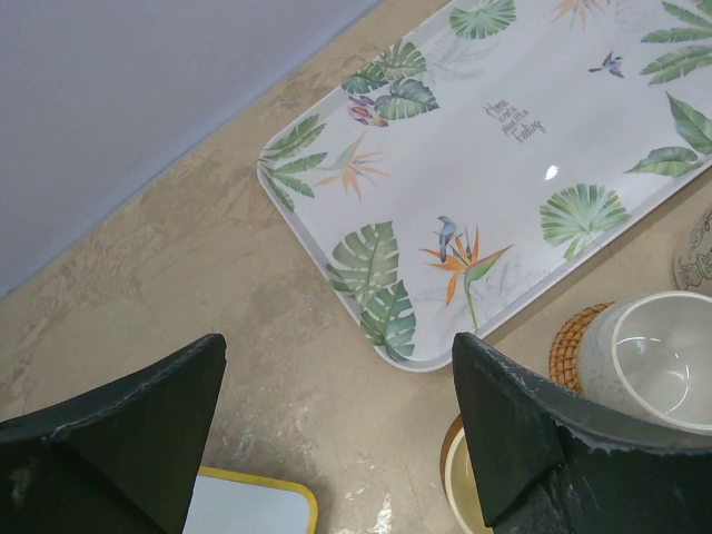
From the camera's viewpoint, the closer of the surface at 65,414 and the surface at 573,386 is the surface at 65,414.
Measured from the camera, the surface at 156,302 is 465mm away.
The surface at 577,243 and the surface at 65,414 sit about 372mm from each other.
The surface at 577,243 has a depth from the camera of 362mm.
